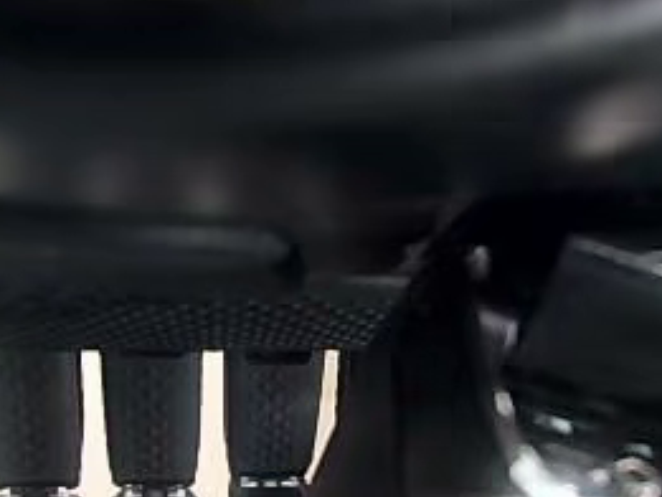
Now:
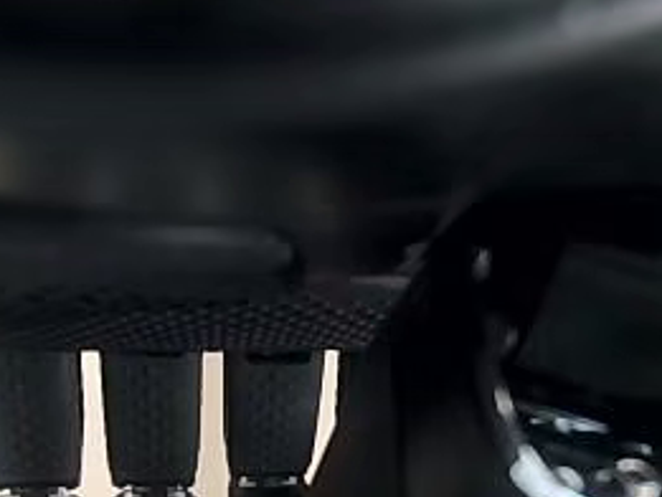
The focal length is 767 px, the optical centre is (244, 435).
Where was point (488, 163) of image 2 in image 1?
on the gripper
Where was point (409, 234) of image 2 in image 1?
on the gripper
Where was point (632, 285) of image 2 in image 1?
on the gripper
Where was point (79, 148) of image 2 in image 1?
on the gripper
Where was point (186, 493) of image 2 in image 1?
on the gripper
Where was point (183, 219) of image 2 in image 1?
on the gripper
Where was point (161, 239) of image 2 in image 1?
on the gripper
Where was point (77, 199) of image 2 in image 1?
on the gripper
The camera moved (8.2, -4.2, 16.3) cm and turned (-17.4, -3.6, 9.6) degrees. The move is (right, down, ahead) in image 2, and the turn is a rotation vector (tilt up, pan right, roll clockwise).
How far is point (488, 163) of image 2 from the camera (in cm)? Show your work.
Same point in image 1: it moves with the camera, so can't triangulate
Estimated depth ≈ 6.1 cm
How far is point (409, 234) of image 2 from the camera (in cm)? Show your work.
Same point in image 1: it moves with the camera, so can't triangulate
Estimated depth ≈ 6.8 cm
